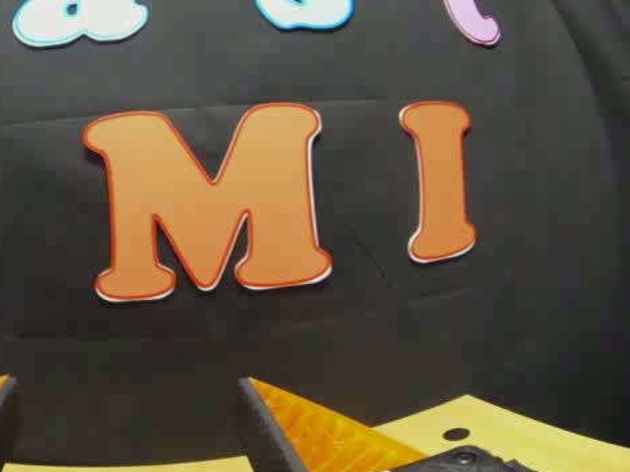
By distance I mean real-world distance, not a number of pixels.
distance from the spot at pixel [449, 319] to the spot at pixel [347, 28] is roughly 572 mm
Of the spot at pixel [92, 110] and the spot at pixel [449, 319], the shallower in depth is the spot at pixel [92, 110].
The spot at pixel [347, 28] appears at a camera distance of 663 mm.
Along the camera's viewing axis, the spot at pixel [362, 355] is 706 mm out.
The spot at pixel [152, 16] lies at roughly 597 mm from the camera.
